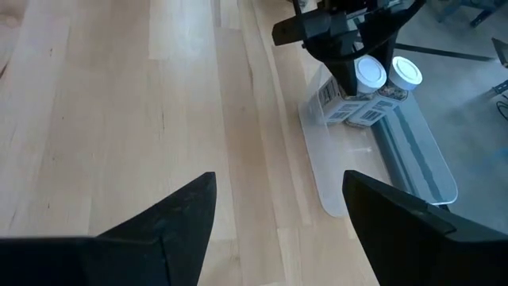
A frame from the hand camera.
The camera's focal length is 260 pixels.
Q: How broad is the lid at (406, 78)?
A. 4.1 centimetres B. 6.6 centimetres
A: A
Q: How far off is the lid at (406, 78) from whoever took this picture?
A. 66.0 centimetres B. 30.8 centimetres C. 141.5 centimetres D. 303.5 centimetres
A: B
